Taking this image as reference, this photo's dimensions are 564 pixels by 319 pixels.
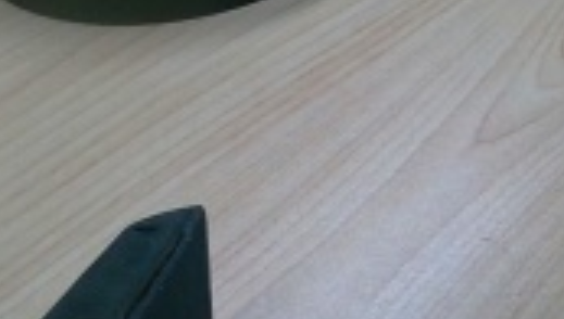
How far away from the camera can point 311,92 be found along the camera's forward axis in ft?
0.688

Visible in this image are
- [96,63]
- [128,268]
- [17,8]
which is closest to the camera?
[128,268]

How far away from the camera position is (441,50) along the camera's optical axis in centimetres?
21.9

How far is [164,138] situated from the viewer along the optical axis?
202 mm

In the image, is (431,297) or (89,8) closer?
(431,297)

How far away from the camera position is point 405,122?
197 millimetres

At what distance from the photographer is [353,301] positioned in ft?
0.516

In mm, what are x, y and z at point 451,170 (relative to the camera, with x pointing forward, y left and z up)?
(183, -45, -3)

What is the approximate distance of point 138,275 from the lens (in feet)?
0.266

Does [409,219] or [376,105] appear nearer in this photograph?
[409,219]

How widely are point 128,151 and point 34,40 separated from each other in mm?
66

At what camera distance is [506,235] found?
0.545ft

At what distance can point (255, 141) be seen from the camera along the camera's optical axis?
0.198 metres

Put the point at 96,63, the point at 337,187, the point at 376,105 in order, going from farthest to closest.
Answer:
the point at 96,63, the point at 376,105, the point at 337,187

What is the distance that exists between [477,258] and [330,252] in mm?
35

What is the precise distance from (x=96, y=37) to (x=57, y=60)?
15 mm

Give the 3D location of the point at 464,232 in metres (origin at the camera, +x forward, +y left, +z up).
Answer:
(0.168, -0.045, -0.018)

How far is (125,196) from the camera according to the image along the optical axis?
0.613 ft

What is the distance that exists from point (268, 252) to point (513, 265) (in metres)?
0.058

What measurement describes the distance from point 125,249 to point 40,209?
10.7 cm

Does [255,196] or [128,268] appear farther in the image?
[255,196]

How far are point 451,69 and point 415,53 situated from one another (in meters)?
0.013

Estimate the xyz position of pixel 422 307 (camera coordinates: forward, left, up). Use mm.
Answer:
(154, -32, -33)
